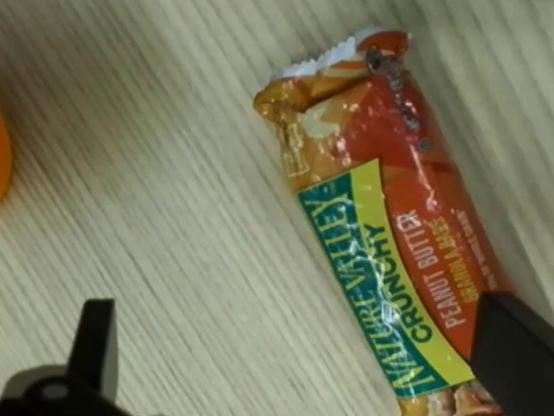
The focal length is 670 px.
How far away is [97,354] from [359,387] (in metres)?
0.118

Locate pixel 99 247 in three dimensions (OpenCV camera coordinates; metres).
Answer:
(-0.062, 0.014, 0.227)

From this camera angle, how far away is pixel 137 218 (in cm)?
22.2

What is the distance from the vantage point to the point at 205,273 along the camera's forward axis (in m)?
0.222

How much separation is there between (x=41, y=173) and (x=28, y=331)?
0.062m

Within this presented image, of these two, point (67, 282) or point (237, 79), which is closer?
point (237, 79)

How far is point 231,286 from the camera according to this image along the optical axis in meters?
0.221

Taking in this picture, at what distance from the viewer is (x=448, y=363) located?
0.193m

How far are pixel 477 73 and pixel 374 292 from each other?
6.5cm

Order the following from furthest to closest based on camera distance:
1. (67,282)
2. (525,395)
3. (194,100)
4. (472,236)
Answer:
(67,282), (194,100), (472,236), (525,395)

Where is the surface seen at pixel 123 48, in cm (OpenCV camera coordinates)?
(-4.9, -5.0, 21.0)

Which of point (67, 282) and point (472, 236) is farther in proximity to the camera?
point (67, 282)

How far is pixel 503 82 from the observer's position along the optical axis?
0.635 feet

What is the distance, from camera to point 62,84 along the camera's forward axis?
0.708 feet

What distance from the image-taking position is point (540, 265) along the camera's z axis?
202mm

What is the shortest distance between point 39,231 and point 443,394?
143 millimetres

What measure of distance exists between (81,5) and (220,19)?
0.046 m

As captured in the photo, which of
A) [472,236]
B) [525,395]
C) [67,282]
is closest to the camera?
[525,395]

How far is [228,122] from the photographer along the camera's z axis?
209 millimetres

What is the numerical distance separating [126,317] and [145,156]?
0.059 m

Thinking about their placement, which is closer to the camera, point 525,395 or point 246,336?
point 525,395

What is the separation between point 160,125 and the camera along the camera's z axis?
0.213 m

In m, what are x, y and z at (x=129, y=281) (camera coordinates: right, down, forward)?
(-0.051, 0.026, 0.228)
